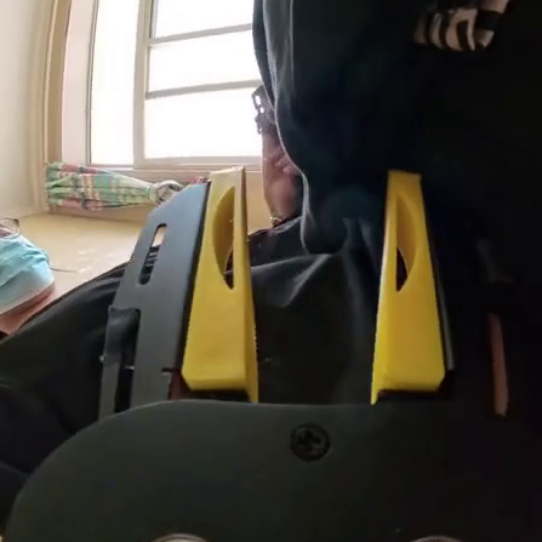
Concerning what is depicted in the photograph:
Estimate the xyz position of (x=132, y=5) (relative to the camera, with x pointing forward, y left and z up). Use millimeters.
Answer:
(2102, 1250, 2108)

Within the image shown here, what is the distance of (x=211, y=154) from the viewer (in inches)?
90.65

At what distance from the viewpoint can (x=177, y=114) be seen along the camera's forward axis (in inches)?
90.28

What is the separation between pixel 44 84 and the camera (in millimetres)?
2228

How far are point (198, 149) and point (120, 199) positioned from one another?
2.201 feet

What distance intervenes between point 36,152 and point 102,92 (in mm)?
791

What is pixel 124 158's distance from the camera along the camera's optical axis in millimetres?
2590

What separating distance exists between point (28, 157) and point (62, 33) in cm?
110.4

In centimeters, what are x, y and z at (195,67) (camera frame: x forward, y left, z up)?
(213.0, 59.2, 144.9)

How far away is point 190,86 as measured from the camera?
2.174 m

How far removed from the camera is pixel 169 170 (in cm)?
232.3

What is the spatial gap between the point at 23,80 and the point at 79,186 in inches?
44.32

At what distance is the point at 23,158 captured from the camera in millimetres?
2402

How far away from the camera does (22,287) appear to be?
1.853 ft

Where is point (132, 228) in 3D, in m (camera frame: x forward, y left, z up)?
(2.221, 0.952, 0.254)

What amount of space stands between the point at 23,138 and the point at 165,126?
53.19 inches

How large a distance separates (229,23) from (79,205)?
5.984 feet

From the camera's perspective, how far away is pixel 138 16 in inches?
82.08
